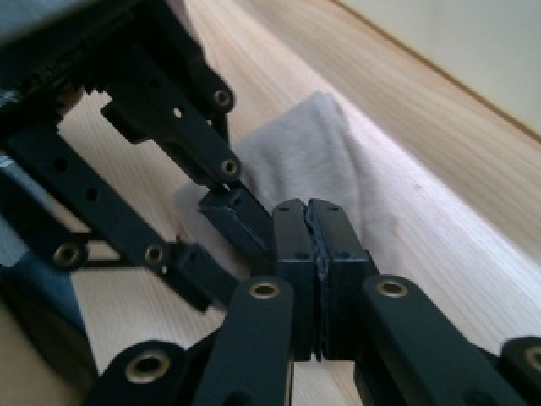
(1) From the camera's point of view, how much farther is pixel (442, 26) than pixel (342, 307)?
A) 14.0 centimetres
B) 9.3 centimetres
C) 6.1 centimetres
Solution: B
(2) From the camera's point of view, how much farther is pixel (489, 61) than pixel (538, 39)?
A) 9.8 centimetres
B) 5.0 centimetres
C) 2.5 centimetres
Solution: C
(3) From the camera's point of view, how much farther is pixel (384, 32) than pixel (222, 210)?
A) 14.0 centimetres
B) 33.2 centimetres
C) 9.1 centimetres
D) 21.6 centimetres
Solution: C
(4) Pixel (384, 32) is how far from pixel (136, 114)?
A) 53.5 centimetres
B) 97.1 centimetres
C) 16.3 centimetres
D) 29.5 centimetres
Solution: C
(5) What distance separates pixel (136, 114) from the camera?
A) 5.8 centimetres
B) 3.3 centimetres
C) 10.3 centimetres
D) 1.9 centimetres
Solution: C
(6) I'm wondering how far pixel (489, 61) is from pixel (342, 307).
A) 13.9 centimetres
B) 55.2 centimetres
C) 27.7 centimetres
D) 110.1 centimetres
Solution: A
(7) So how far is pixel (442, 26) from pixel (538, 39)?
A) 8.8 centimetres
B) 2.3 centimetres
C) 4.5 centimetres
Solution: C
